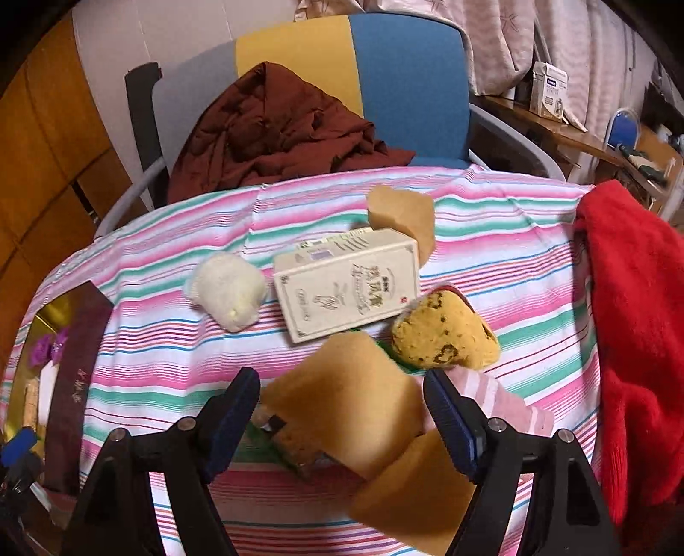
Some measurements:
Operator: the spot at [148, 439] or the spot at [232, 86] nearer to camera
Robot: spot at [148, 439]
Operator: How far does the spot at [124, 290] sit from the spot at [299, 125], in centimeters? Number only.
Robot: 56.4
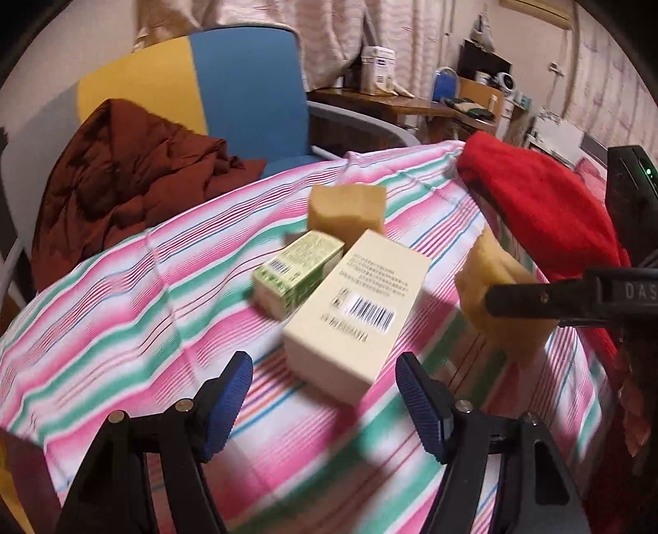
Operator: the spot at [511, 229] or the spot at [292, 453] nearer to camera
Robot: spot at [292, 453]
Operator: How far does the spot at [280, 361] sit from the spot at [167, 390], in centimeters? Number only.
Robot: 8.5
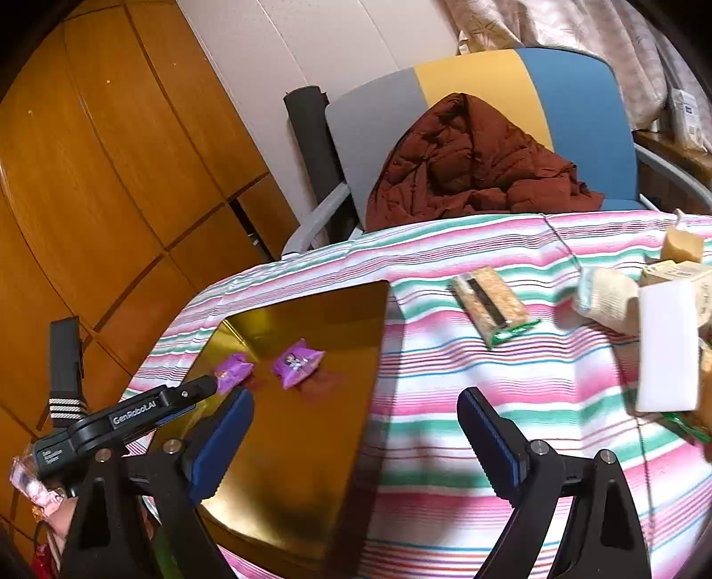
Operator: the spot at [236, 499] or the spot at [399, 299] nearer to camera
Robot: spot at [236, 499]
Operator: How far does the spot at [414, 360] sit from the spot at [158, 205], in centimeters? Number only.
Robot: 98.4
